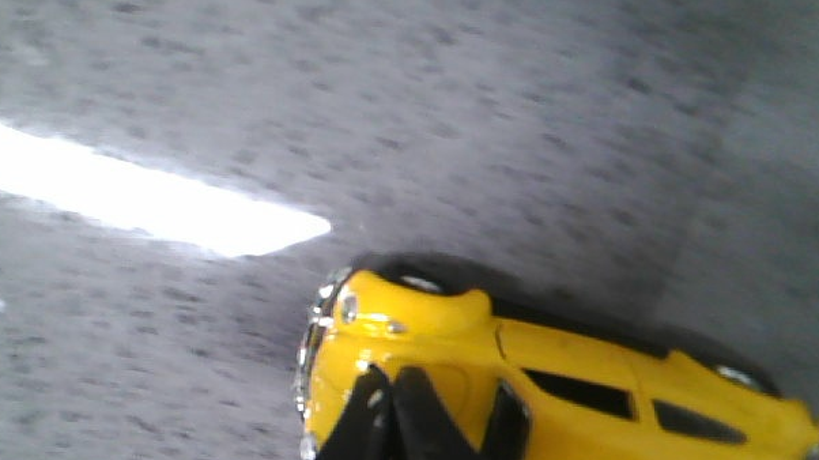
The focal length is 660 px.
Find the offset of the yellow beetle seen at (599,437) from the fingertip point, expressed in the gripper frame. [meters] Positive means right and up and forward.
0.034, -0.002, -0.001
